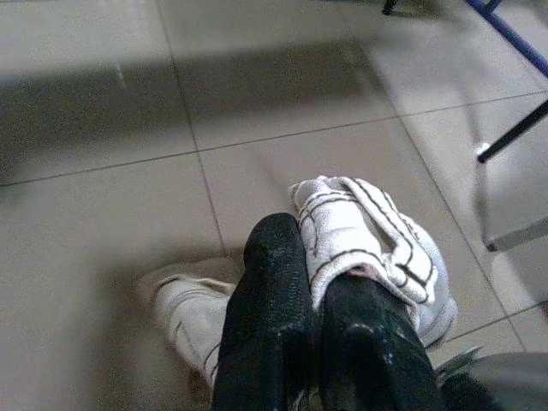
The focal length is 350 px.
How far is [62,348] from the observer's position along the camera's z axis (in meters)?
0.576

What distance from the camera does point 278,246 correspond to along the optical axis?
0.235 ft

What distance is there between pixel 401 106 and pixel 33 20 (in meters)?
0.936

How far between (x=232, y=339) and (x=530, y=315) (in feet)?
3.020

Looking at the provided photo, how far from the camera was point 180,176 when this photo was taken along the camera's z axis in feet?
2.457

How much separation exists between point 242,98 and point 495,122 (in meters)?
0.702

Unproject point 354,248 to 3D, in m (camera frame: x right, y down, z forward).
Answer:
(0.016, 0.008, 0.070)

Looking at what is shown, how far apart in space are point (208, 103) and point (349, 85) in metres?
0.375

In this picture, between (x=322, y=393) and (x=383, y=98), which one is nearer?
(x=322, y=393)

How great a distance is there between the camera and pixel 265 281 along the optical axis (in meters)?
0.064

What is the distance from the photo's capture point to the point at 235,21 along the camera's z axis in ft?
3.089

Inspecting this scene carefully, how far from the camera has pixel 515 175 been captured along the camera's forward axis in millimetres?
903

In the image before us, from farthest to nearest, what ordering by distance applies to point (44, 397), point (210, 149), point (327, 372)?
point (210, 149)
point (44, 397)
point (327, 372)

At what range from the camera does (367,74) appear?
0.950 m

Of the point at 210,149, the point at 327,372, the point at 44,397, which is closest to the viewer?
the point at 327,372

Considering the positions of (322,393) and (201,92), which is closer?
(322,393)

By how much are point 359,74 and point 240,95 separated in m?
0.337

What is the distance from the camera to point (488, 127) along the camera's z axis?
0.954 metres

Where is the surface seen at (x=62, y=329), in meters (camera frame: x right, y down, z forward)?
(-0.355, 0.202, 0.586)

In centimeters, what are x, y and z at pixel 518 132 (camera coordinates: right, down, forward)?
(57.7, -18.0, 81.9)

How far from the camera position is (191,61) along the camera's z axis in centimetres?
86.8

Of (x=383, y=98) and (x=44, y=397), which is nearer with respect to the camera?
(x=44, y=397)

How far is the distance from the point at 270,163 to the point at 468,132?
22.04 inches
